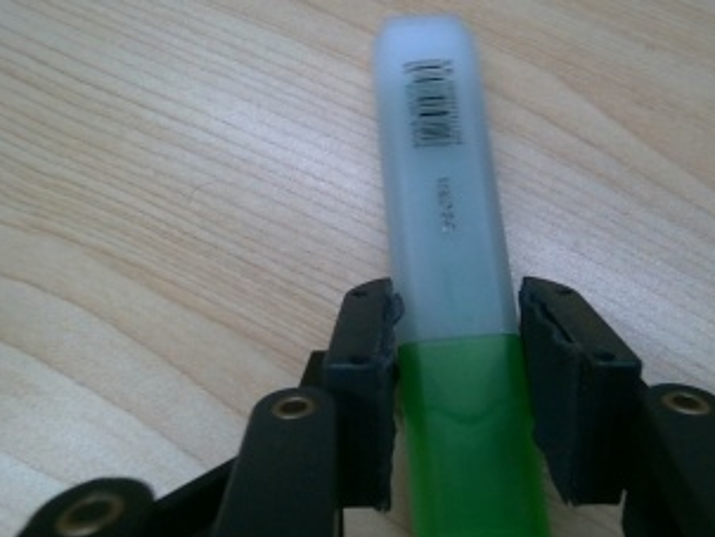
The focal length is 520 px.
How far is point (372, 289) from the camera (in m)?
0.09
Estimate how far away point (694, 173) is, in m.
0.13
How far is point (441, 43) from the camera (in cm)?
10.5
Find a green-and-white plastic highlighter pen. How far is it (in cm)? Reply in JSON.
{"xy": [479, 514], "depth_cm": 7.9}
